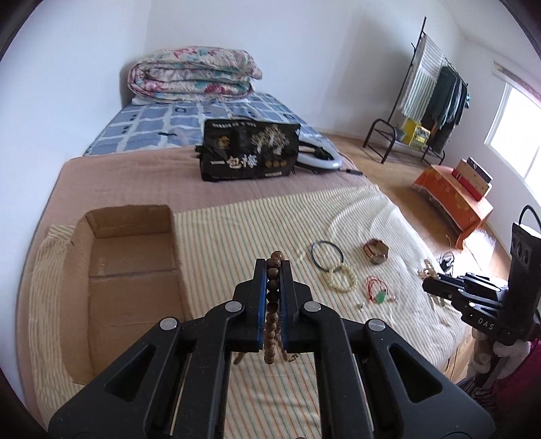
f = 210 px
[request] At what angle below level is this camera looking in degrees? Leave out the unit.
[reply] 43
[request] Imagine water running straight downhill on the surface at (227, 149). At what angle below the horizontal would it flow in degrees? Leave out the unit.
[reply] 74
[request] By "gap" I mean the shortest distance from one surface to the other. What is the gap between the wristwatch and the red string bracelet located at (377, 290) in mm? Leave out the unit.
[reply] 35
